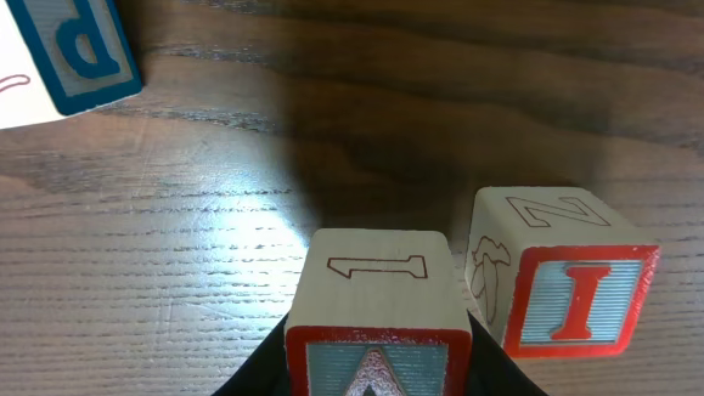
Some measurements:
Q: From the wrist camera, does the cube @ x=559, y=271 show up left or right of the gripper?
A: right
